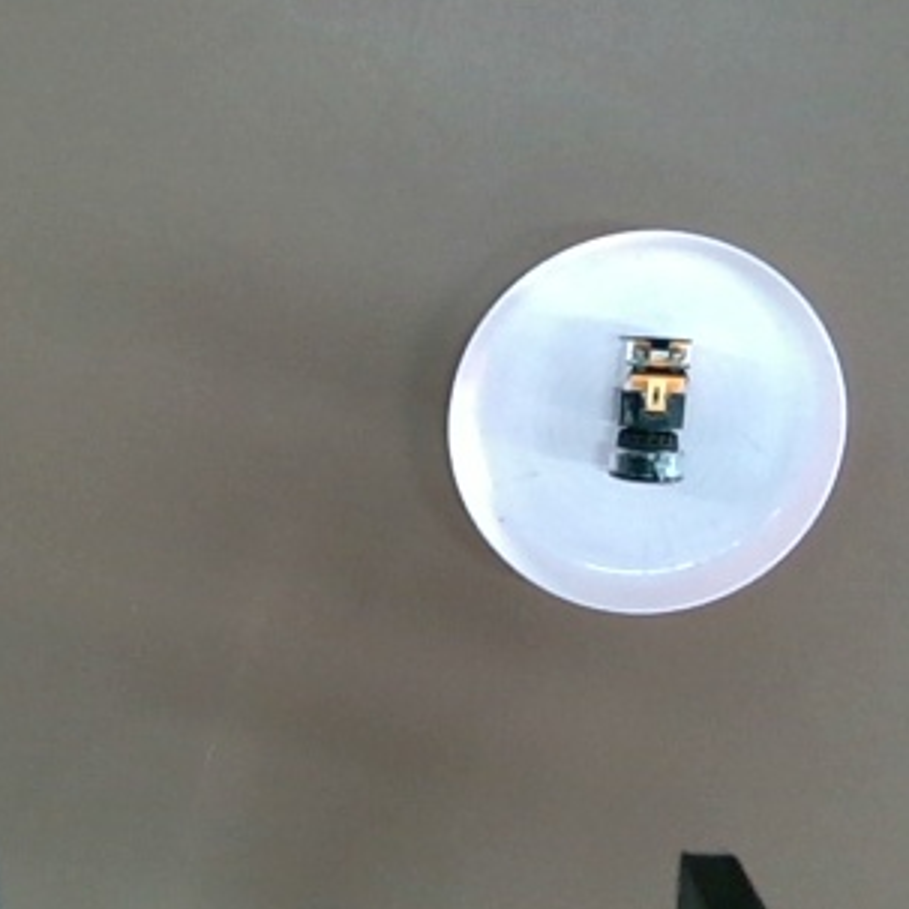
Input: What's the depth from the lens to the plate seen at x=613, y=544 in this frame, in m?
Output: about 0.576 meters
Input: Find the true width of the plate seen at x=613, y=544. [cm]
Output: about 18.6 centimeters
